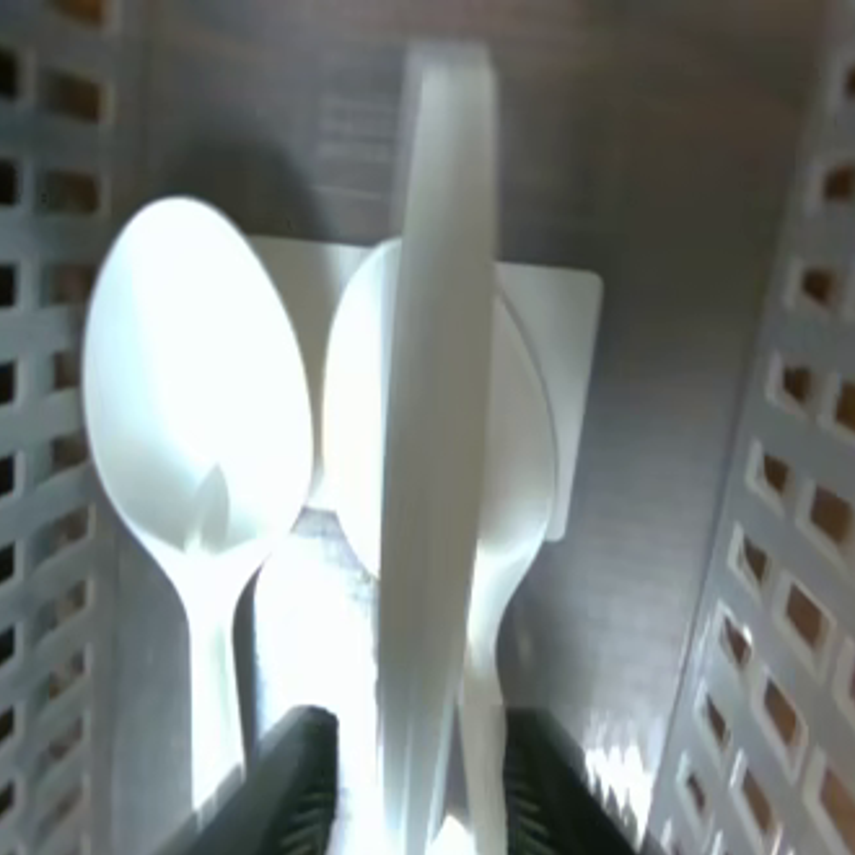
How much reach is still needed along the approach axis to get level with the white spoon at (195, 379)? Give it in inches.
2.3 inches
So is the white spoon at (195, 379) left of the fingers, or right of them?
left
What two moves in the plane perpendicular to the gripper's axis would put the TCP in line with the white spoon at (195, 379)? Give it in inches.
1.4 inches to the left; 1.1 inches up
